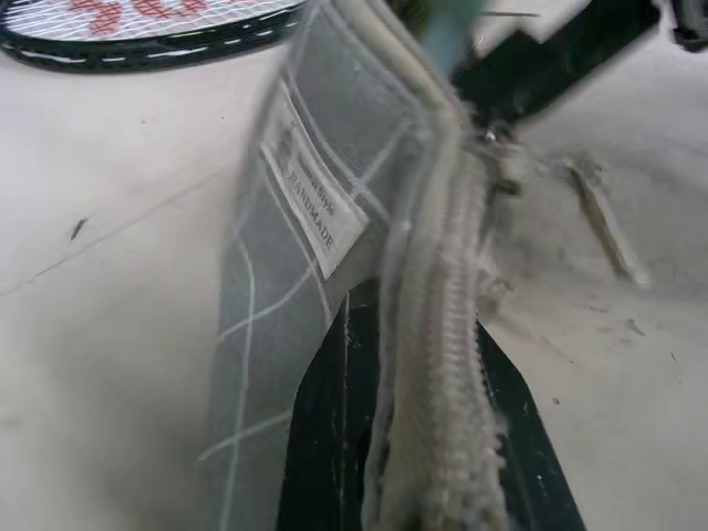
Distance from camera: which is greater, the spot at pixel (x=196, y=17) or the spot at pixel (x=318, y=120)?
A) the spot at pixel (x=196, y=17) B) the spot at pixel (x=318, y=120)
A
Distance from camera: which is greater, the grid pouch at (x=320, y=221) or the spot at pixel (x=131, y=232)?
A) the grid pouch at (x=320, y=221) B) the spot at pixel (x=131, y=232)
B
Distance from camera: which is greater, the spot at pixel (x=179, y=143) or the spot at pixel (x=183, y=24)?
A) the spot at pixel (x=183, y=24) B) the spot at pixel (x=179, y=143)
A
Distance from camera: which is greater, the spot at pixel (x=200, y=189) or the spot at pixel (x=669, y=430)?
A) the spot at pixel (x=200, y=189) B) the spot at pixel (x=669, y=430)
A
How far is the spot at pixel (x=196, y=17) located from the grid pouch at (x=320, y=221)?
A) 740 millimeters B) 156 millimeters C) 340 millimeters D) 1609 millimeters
C
